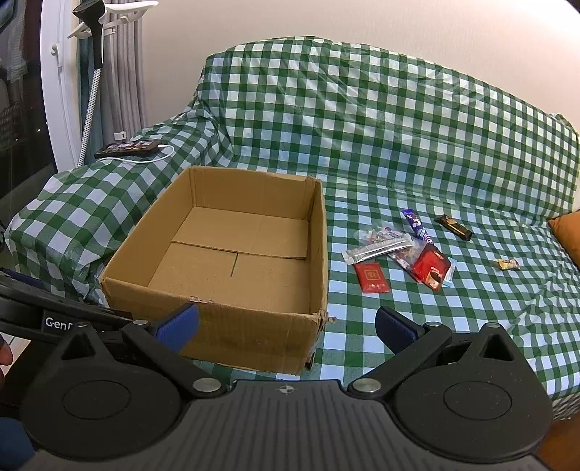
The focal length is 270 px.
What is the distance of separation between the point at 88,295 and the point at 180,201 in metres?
0.26

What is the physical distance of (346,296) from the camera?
1.506 feet

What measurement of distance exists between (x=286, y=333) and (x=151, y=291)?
0.513ft

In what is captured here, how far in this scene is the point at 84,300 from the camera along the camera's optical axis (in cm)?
31.8

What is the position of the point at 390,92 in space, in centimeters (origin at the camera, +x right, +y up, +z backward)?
(30.0, 43.7, -65.9)

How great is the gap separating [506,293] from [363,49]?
2.485ft

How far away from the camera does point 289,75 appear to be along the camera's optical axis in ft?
2.25

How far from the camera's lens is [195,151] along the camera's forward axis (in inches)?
25.18

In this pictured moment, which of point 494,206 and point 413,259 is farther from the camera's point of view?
point 494,206

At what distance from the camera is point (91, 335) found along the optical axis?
0.07 metres

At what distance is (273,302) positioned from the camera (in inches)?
15.72

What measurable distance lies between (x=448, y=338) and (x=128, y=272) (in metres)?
0.38

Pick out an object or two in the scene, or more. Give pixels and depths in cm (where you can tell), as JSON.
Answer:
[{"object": "cover", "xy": [399, 127], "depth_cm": 69.7}, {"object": "phone", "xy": [129, 148], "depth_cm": 50.2}, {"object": "snack packets", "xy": [399, 250], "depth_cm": 56.1}, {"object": "red sachet", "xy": [372, 277], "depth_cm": 49.6}, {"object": "dark bar", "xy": [454, 227], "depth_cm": 63.0}, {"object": "orange cushion", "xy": [567, 232]}]

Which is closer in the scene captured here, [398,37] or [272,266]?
[272,266]

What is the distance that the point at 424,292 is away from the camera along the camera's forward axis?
47.2 centimetres

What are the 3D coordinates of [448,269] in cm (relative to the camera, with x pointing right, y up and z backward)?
(35.7, -5.9, -52.3)

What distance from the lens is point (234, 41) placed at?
0.78 metres

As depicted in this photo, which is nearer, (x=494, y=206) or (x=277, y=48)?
(x=277, y=48)
